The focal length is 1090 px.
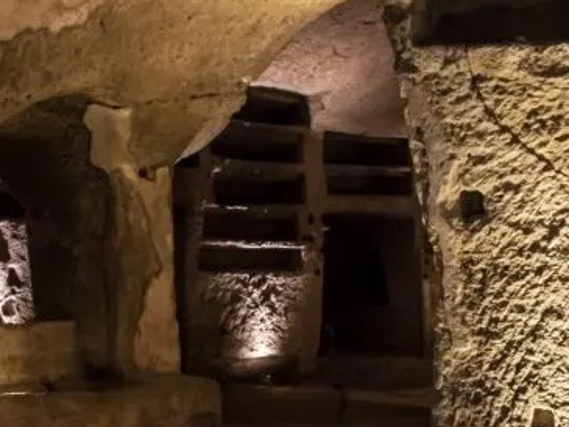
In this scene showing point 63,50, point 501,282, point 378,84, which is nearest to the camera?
point 501,282

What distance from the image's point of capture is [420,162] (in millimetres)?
3534

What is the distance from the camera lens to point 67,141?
23.3ft

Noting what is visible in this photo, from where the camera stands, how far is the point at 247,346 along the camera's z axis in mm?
10307

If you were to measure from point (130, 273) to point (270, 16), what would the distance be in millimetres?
1965

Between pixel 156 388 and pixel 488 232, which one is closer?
pixel 488 232

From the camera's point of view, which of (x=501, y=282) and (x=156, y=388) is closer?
(x=501, y=282)

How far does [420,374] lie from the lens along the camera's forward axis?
1053 centimetres

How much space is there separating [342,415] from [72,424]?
2.86 m

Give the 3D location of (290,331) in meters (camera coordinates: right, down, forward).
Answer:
(0.06, 1.14, 10.53)

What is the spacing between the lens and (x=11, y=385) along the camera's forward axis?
681 centimetres

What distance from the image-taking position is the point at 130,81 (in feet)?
22.2

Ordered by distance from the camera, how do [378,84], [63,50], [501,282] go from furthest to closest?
[378,84], [63,50], [501,282]

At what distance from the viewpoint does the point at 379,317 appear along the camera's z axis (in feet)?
40.2

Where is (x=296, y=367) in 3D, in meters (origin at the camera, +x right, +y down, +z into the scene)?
(0.12, 1.48, 10.46)

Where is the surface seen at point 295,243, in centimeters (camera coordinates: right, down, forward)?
(10, 30, 1066)

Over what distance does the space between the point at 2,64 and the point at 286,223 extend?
536 cm

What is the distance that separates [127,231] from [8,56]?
163 centimetres

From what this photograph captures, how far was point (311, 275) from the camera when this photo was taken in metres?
10.7

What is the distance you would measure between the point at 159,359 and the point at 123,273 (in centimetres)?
67

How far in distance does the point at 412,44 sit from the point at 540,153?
55 centimetres

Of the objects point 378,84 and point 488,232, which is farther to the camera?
point 378,84

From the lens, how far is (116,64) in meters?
6.55
